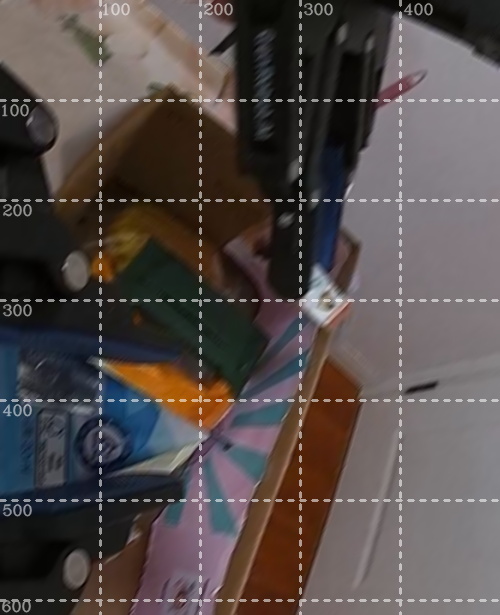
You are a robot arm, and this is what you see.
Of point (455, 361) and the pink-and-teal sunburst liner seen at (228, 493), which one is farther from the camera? point (455, 361)
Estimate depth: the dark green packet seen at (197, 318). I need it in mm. 266 mm
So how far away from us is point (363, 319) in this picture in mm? 1351 mm
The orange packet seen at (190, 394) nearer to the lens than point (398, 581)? yep
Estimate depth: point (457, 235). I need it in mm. 1004 mm
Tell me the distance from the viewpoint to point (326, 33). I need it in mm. 126 mm
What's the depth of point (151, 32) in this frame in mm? 421 mm
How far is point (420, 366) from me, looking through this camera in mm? 1383 mm
